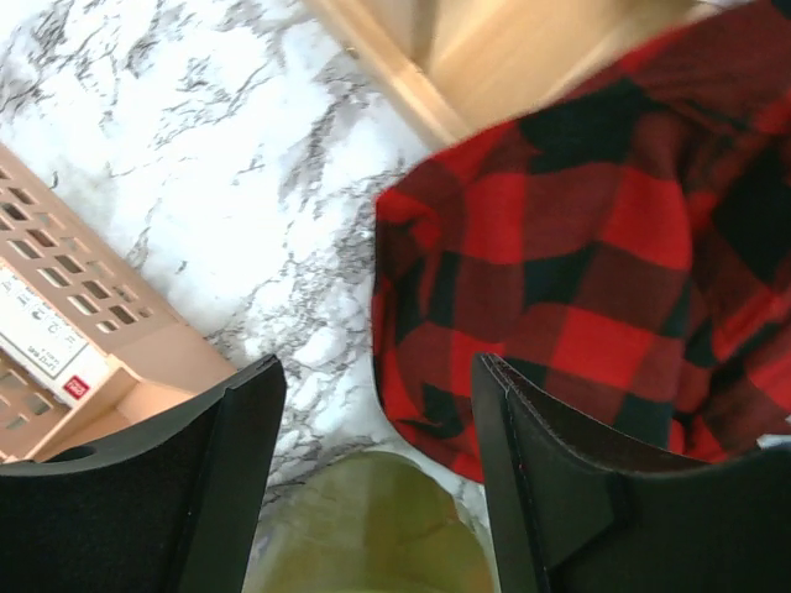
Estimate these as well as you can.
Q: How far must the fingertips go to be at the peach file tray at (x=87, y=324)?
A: 0.185 m.
